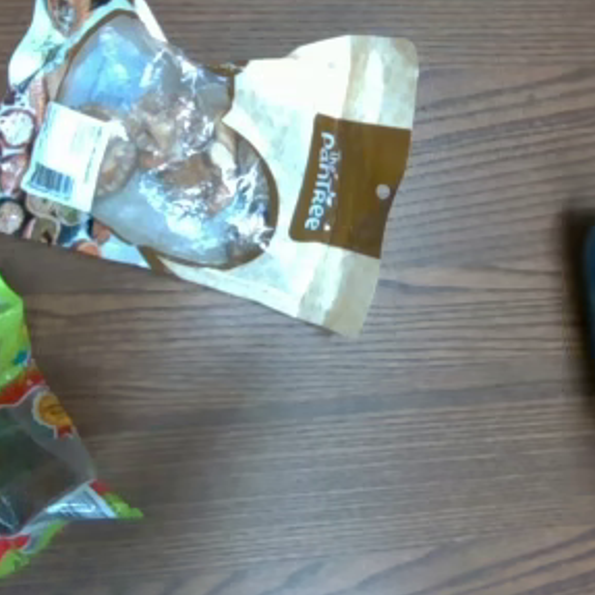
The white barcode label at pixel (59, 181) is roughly 3 centimetres across.
